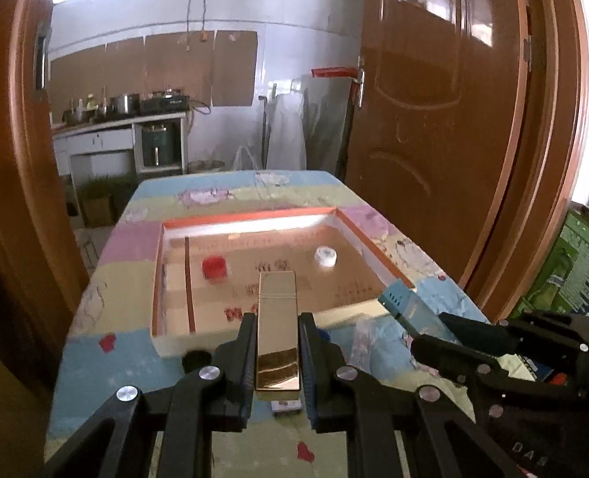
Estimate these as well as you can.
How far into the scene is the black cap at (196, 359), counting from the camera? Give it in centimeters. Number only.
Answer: 22.0
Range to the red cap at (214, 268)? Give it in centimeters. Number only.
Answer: 32.1
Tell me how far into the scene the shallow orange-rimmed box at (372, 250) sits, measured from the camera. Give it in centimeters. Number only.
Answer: 38.9
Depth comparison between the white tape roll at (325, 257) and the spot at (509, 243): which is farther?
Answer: spot at (509, 243)
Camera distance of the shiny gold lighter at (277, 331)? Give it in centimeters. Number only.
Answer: 11.1
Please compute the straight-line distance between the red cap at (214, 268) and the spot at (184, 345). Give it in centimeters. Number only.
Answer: 11.7
